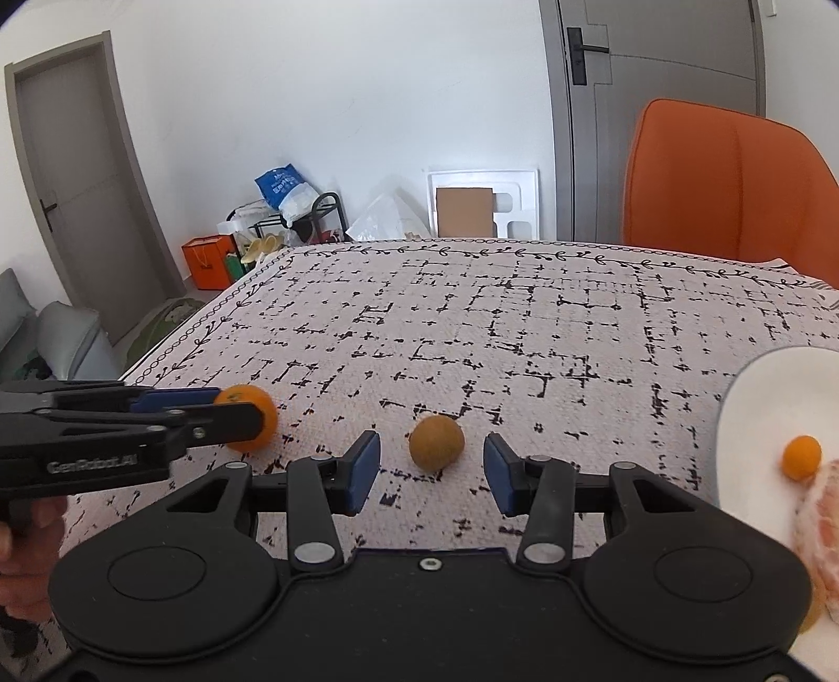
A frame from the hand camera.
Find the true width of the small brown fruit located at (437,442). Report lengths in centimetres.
roughly 2.8 centimetres
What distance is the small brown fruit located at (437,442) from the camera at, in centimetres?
roughly 18.1 centimetres
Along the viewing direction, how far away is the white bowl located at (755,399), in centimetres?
roughly 14.6 centimetres
